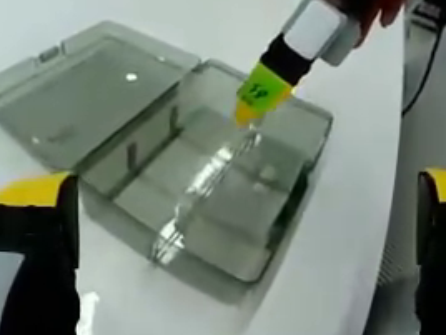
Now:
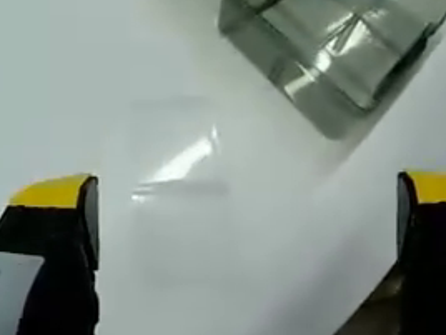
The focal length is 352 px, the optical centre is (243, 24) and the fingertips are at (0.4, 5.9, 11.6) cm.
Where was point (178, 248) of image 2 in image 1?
out of view
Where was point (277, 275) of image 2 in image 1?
out of view
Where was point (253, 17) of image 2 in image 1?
[112, 205]
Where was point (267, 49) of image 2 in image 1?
[137, 235]
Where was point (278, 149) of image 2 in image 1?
[177, 327]
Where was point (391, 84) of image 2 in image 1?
[282, 232]
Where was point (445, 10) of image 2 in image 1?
[321, 138]
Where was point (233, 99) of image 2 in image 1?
[118, 285]
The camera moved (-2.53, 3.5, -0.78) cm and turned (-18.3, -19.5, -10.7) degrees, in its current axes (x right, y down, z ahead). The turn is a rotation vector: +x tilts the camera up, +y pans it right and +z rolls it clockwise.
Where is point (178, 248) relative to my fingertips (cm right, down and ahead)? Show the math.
In image 1: out of view, so can't triangulate
Depth ~ 15.1 cm
Right of the camera ~ -3.3 cm
Down from the camera ~ 11.4 cm
From the fingertips = (right, down, depth) - fingertips = (-3.3, 11.4, 15.1) - (0.4, 5.9, 11.6) = (-3.7, 5.5, 3.5) cm
Is that point where the fingertips would close? no
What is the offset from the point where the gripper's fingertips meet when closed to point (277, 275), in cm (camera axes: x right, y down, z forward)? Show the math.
In image 1: out of view, so can't triangulate
Depth ~ 14.8 cm
Right of the camera ~ 1.7 cm
Down from the camera ~ 13.1 cm
From the fingertips = (right, down, depth) - fingertips = (1.7, 13.1, 14.8) - (0.4, 5.9, 11.6) = (1.3, 7.2, 3.2) cm
Is that point where the fingertips would close? no
